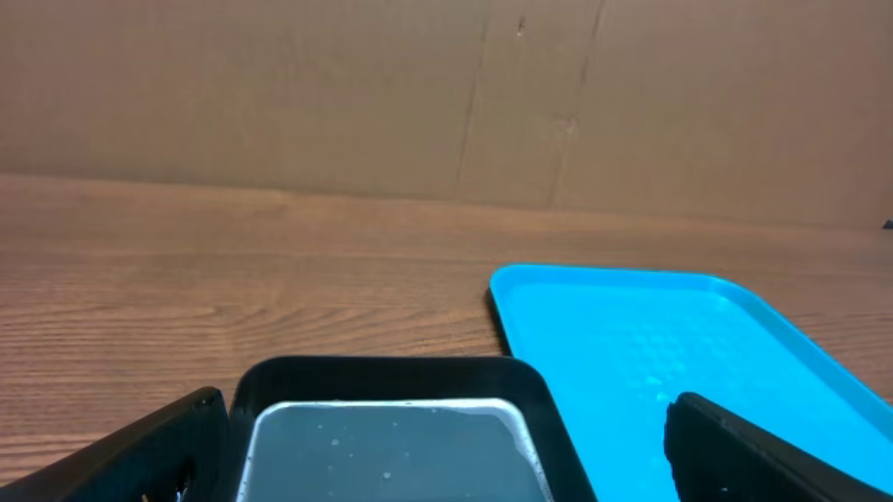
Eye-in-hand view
- Do you know how far the fingertips are from the black rectangular basin seen at (392, 375)?
1: 5.2 inches 2: 3.3 inches 3: 8.2 inches 4: 2.1 inches
- 3
